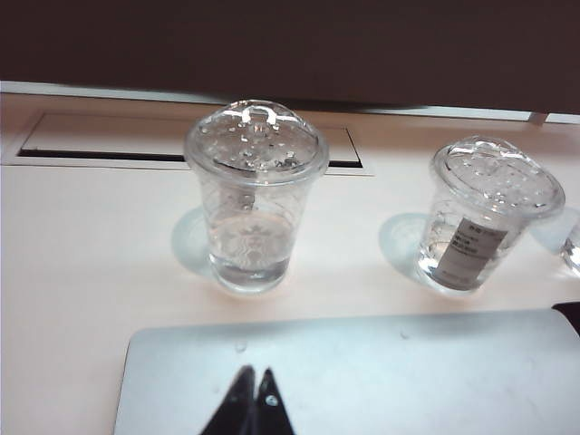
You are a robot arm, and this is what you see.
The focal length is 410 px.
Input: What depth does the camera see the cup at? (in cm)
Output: 25.4 centimetres
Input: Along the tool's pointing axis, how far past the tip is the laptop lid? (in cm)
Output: 12.2 centimetres
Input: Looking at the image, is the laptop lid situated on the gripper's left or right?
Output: right
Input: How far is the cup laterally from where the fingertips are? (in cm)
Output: 1.9 centimetres to the left
